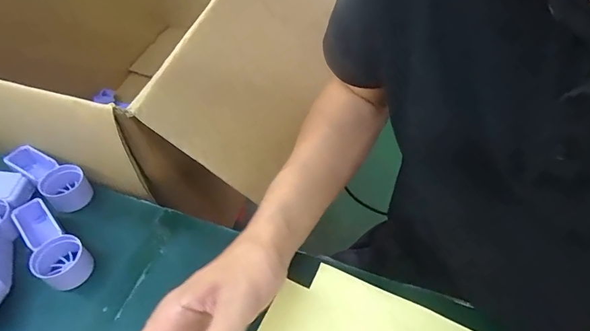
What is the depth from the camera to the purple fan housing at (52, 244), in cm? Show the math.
Edges: (12, 210), (82, 284)
True span parallel to the image plane ≈ 9.3 cm
Apparent span = √((82 − 12)² + (284 − 210)²) = 102 px
Focal length ≈ 380 px
Depth = focal length × true span ÷ apparent span = 380 × 9.3 ÷ 102 = 34.6 cm
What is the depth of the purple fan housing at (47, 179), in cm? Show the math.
Edges: (22, 145), (85, 206)
True span parallel to the image plane ≈ 9.3 cm
Apparent span = √((85 − 22)² + (206 − 145)²) = 88 px
Depth = focal length × true span ÷ apparent span = 380 × 9.3 ÷ 88 = 40.2 cm
